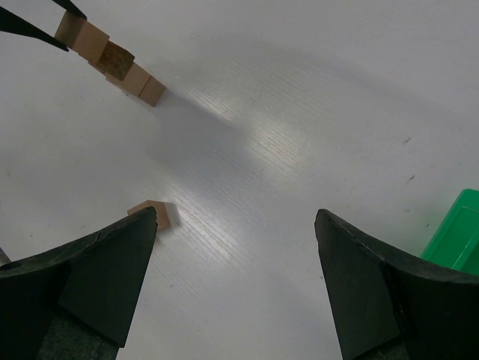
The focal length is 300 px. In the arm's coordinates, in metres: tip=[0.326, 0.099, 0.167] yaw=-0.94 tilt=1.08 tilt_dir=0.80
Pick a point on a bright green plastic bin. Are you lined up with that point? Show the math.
Bright green plastic bin: pixel (456, 232)
Going straight down, the gripper lands at: (288, 223)
Error right in the picture ~ 0.134 m
Error up in the picture ~ -0.010 m
Picture right, in the arm's axes = (cos(yaw), sin(yaw)) = (cos(-0.94), sin(-0.94)) = (0.590, -0.808)
Picture up, in the arm's axes = (-sin(yaw), cos(yaw)) = (0.808, 0.590)
Move = error right * picture right + error up * picture up = 0.134 * (0.590, -0.808) + (-0.010) * (0.808, 0.590) = (0.071, -0.114) m
Target = tip + move = (0.326, 0.099) + (0.071, -0.114) = (0.397, -0.015) m
Length of the move = sqrt(0.071**2 + (-0.114)**2) = 0.134 m
Lined up (within 0.02 m)? 0.134 >= 0.02, so no
